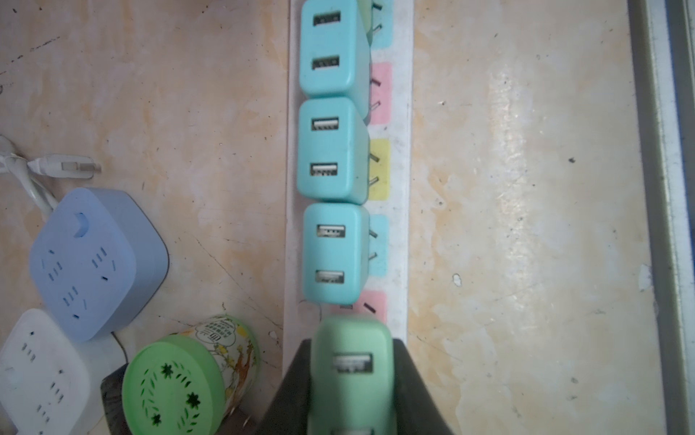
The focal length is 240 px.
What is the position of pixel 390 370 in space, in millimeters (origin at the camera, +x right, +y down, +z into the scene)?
(11, 44, 74)

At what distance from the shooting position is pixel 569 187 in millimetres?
149

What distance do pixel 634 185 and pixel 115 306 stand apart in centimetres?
35.8

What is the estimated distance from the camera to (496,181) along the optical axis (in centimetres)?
15.8

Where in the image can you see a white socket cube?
[37,369]

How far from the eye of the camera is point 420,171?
0.167 meters

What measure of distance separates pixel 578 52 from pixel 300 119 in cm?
17.4

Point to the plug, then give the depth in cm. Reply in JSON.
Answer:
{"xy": [351, 376], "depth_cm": 7.2}

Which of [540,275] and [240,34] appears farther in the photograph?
[240,34]

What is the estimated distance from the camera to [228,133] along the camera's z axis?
0.655 feet

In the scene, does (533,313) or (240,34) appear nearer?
(533,313)

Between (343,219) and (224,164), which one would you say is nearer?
(343,219)

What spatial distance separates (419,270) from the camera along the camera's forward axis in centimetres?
16.7

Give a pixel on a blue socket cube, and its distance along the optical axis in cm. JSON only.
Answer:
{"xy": [94, 264], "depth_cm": 18.9}

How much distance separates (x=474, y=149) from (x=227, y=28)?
214 mm

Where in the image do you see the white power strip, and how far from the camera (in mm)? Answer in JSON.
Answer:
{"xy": [398, 226], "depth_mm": 141}

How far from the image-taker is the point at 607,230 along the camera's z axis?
14.5 centimetres

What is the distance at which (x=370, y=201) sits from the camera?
14.4cm

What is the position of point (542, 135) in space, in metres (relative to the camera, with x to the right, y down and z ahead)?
(0.118, -0.046, 0.152)

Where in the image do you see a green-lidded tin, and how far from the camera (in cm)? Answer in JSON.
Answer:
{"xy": [176, 380], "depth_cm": 15.0}

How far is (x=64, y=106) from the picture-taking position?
0.238 metres

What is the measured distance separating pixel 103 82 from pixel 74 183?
9.4 centimetres
